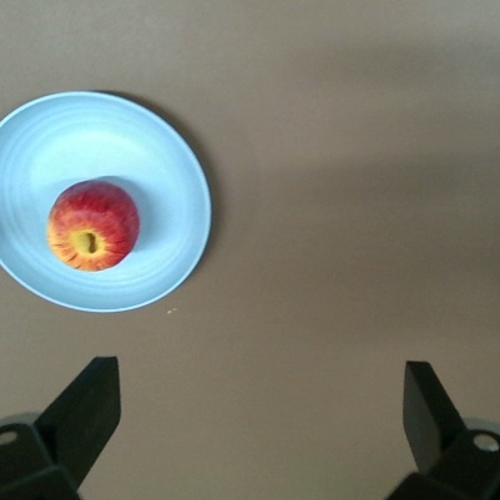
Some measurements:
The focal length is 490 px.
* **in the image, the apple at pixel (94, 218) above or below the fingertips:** Above.
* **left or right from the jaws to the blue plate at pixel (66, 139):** Left.
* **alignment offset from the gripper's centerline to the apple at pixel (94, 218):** 0.144 m left, 0.034 m up.
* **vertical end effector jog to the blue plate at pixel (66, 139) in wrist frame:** 0.097 m up.
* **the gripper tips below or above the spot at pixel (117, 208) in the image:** Below.
